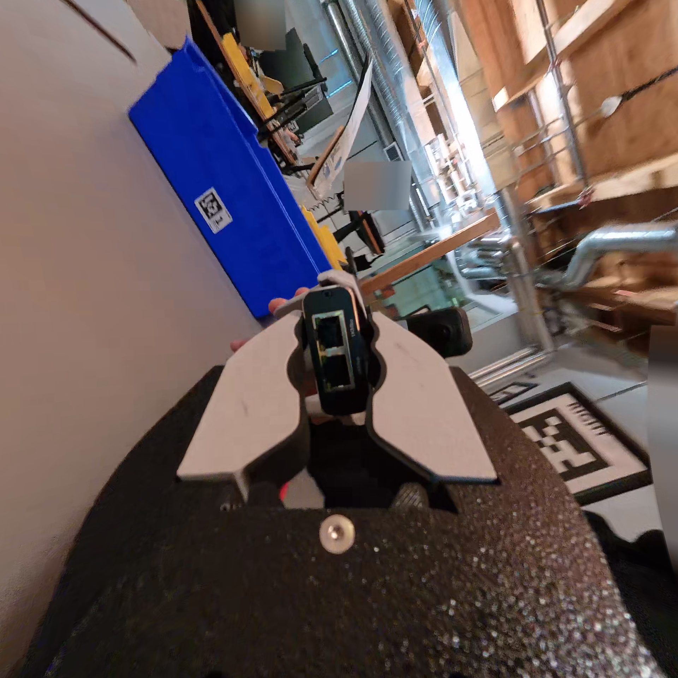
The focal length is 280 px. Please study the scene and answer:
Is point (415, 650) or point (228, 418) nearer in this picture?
point (415, 650)

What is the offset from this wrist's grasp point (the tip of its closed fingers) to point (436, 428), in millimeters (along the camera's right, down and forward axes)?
(25, 33, -71)

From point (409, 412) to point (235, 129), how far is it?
1.153 feet

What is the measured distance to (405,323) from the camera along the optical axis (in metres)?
0.275

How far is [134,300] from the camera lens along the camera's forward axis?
0.661 ft

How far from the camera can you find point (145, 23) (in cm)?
226.0

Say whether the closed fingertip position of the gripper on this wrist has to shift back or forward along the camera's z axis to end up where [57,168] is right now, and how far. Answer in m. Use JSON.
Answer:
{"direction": "forward", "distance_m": 0.051}

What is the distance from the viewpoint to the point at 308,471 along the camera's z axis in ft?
1.035

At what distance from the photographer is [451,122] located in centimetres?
424.3

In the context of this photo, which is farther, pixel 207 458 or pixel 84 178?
pixel 84 178

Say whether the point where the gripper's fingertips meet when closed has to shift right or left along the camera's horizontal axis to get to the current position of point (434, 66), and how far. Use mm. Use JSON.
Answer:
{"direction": "right", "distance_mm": 1397}

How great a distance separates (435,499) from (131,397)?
17.5 cm

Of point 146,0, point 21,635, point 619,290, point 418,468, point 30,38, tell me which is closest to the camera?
point 418,468

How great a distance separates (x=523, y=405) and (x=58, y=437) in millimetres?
866

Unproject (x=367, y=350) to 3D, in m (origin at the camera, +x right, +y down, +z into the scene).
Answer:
(0.012, 0.005, 0.121)

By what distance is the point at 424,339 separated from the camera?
26.2 centimetres

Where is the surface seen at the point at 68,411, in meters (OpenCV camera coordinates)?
(-0.128, 0.034, 0.134)

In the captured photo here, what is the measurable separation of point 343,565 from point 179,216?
0.369m

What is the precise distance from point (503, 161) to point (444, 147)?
2.218 meters

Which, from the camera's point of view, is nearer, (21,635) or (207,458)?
(207,458)

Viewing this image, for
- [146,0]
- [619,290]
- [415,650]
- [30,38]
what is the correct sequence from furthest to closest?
1. [619,290]
2. [146,0]
3. [30,38]
4. [415,650]

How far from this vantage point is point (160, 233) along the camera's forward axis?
0.269 m

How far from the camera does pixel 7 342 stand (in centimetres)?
12.6

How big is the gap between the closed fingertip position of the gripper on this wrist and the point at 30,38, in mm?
352

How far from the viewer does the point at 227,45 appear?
2476mm

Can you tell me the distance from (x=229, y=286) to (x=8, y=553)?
0.286 m

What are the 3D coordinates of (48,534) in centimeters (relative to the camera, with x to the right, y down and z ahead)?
(-11.2, 7.5, 10.9)
